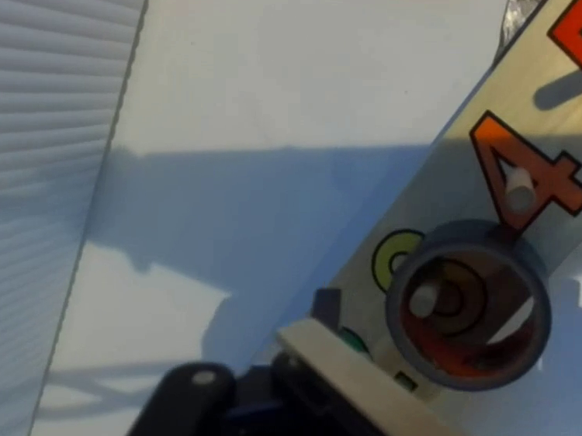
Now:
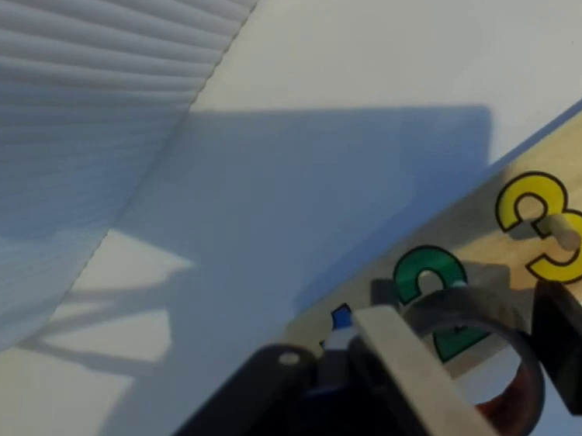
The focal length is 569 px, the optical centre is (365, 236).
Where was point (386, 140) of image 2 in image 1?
[262, 226]
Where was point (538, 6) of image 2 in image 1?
[362, 65]
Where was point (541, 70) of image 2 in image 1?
[383, 125]
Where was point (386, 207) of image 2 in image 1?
[280, 291]
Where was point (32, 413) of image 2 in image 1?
out of view
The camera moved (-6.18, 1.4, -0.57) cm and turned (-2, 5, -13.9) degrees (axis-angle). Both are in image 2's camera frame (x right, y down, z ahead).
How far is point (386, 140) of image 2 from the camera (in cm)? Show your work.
Same point in image 1: (262, 226)
Lens distortion: small
Without the rotation = (262, 226) rotated by (2, -5, 13.9) degrees = (218, 175)
Disparity in x = 218 - 386 = -168 px
Pixels from centre = 218 - 365 = -147 px
Depth = (focal length * move right - pixels from centre * move ahead) / disparity = (569 * (-6.18) - (-147) * (-0.57)) / (-168) = (-3516.42 - 83.79) / (-168) = -3600.21 / (-168) = 21.4 cm
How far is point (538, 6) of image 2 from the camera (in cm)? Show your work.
Same point in image 1: (362, 65)
Lens distortion: small
Without the rotation = (362, 65) rotated by (2, -5, 13.9) degrees = (357, 41)
Disparity in x = 357 - 538 = -181 px
Pixels from centre = 357 - 365 = -8 px
Depth = (focal length * move right - pixels from centre * move ahead) / disparity = (569 * (-6.18) - (-8) * (-0.57)) / (-181) = (-3516.42 - 4.56) / (-181) = -3520.98 / (-181) = 19.5 cm
